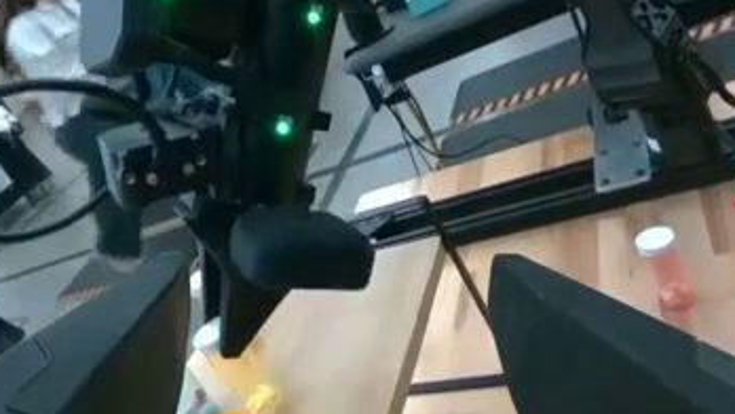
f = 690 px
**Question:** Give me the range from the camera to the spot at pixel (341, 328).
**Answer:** ~464 millimetres.

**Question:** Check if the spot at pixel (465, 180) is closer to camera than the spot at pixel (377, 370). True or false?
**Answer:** False.

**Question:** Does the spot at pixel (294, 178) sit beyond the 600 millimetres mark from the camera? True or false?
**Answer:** False.

